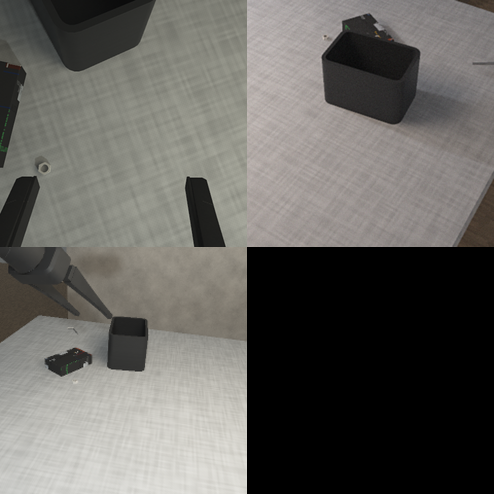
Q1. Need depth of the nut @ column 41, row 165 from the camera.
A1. 26.1 cm.

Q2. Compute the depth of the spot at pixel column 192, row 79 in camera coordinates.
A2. 29.6 cm.

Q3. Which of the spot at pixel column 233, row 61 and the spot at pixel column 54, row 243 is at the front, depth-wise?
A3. The spot at pixel column 54, row 243.

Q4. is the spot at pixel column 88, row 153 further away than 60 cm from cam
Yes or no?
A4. No.

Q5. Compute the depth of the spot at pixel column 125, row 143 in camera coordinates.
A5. 27.8 cm.

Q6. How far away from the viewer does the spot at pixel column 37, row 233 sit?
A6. 25.6 cm.

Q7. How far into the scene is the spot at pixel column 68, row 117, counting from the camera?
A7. 27.6 cm.

